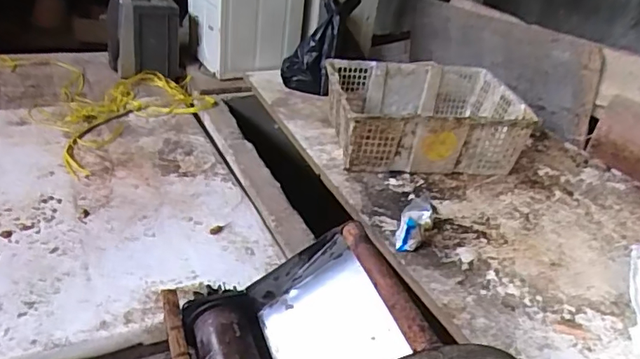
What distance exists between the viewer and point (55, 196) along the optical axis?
1.070 meters

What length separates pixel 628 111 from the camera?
142.7 centimetres

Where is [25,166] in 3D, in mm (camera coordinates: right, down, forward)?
(-687, -31, 1160)

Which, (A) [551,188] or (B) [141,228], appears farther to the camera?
(A) [551,188]

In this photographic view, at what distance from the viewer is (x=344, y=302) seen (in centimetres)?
92.7

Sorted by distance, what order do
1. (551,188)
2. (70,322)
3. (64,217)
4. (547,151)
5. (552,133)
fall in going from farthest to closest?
(552,133) → (547,151) → (551,188) → (64,217) → (70,322)

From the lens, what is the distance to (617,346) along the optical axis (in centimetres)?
88.4

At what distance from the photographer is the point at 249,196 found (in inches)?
46.72

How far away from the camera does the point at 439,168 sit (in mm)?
1296

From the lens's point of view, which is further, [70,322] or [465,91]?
[465,91]

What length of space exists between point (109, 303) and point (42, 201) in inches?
13.61

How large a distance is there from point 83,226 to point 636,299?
0.988 metres

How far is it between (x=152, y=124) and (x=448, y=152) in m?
0.792

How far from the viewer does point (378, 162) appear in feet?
4.149

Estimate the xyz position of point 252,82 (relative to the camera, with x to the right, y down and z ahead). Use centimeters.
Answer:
(-21.4, -30.7, 161.5)

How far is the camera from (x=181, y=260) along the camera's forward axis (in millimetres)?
968

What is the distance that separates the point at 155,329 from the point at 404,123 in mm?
696

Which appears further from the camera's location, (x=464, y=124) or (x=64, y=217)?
(x=464, y=124)

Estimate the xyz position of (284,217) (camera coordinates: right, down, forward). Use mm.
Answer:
(-77, 84, 1117)

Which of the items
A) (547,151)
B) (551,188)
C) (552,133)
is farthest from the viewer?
(552,133)

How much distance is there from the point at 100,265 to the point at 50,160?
0.408 m

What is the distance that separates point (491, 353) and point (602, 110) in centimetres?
130.1

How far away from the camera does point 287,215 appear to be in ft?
3.683
